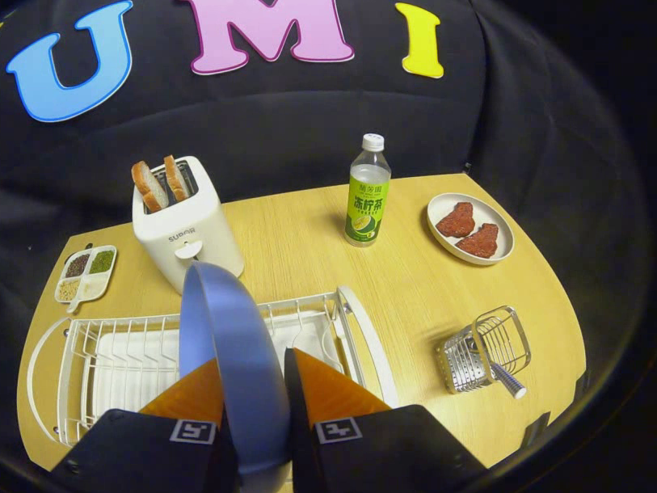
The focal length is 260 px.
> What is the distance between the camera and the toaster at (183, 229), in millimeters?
270 millimeters
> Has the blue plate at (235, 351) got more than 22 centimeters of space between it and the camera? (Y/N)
N
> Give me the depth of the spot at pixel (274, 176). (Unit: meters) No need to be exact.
0.60 meters
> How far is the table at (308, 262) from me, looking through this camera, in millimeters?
436 millimeters
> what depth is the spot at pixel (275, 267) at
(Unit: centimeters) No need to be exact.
42 centimeters
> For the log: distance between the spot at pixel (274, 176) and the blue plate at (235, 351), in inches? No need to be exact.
22 inches
